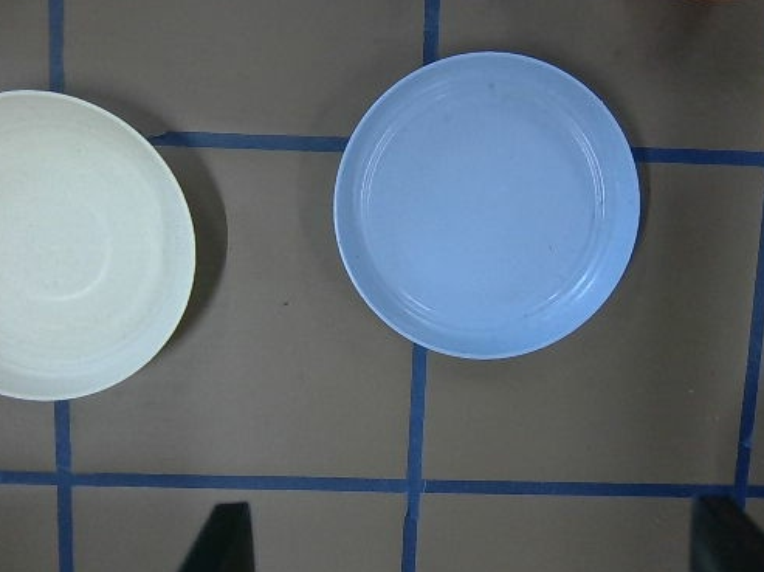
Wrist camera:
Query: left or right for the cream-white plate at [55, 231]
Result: Left
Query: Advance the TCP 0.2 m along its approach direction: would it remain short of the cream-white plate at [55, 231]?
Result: Yep
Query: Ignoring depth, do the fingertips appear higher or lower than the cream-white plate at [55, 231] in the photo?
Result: Lower
